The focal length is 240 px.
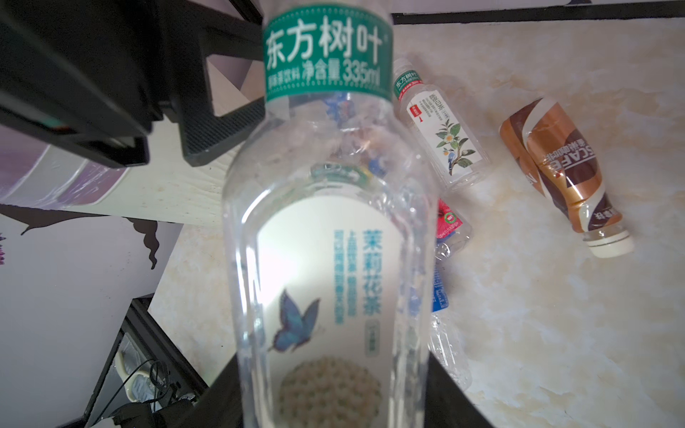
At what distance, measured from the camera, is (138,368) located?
0.509 metres

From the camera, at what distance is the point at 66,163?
0.209 metres

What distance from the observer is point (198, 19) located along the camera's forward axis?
0.343ft

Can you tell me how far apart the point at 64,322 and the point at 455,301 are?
0.745 meters

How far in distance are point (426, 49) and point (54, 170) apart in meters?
0.491

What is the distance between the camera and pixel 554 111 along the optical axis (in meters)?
0.252

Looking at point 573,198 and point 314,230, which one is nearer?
point 314,230

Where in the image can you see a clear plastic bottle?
(325,241)

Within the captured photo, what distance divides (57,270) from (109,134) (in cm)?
62.8

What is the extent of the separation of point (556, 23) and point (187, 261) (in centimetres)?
75.2

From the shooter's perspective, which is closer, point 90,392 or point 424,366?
point 424,366

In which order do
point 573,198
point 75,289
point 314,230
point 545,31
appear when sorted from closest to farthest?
point 314,230, point 573,198, point 545,31, point 75,289

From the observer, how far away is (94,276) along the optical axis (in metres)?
0.517

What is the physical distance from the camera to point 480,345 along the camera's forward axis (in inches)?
11.17

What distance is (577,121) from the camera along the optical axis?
11.48 inches

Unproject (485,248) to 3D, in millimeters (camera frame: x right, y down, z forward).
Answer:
(193, 54, 303)

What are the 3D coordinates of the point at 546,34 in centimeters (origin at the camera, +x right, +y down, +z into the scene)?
(29.2, -21.5, 32.7)

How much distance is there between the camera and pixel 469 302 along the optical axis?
0.297 m
